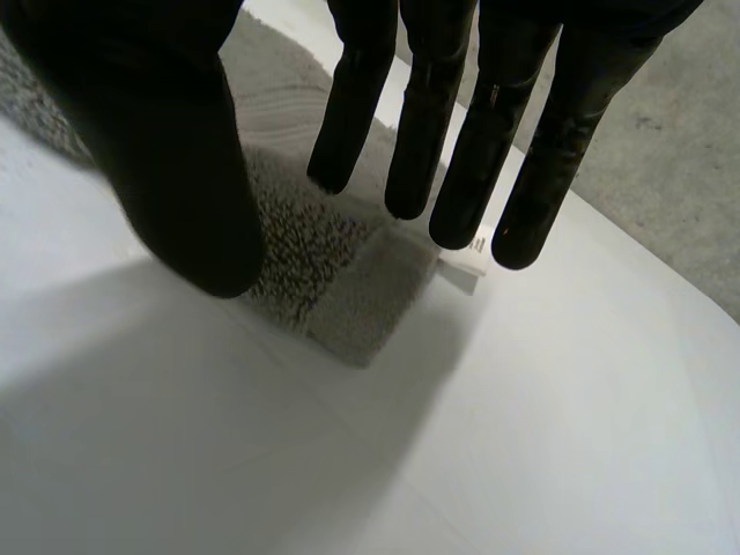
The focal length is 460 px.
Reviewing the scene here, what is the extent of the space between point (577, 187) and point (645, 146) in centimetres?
8.5

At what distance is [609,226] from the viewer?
0.54 m

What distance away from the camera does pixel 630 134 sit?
0.53 metres

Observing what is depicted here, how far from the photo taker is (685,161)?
1.681 ft

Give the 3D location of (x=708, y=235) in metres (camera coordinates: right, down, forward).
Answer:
(0.399, -0.045, 0.526)

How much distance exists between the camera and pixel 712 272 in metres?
0.54

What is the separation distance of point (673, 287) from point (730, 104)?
0.20m

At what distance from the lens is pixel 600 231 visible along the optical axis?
0.51 metres

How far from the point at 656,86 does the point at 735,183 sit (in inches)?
5.46

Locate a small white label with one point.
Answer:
(463, 258)

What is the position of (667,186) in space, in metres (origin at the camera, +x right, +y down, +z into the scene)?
(0.353, -0.102, 0.528)

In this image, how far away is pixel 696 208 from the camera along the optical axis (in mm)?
523

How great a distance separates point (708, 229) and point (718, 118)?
12.3 centimetres

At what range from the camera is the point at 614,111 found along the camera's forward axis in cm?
52.7

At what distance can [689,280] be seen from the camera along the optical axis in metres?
0.55
